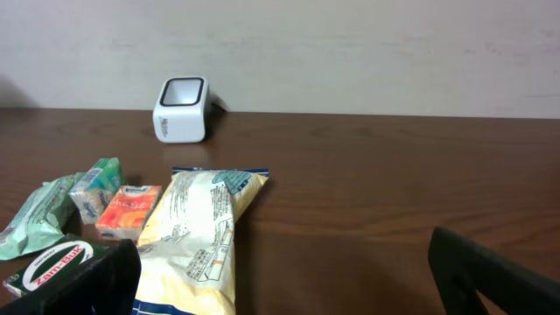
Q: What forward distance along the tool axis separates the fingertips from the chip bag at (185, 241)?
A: 13.5 cm
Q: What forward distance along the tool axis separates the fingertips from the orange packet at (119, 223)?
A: 17.1 cm
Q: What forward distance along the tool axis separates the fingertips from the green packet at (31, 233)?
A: 15.8 cm
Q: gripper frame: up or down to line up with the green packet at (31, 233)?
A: down
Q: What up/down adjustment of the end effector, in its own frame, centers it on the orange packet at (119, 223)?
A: down by 11.9 cm
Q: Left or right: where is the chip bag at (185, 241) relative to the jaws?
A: left
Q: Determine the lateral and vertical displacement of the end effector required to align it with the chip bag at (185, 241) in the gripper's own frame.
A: left by 8.6 cm; down by 11.0 cm
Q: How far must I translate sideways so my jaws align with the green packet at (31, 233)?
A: left by 25.5 cm
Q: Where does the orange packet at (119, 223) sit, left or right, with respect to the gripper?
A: left
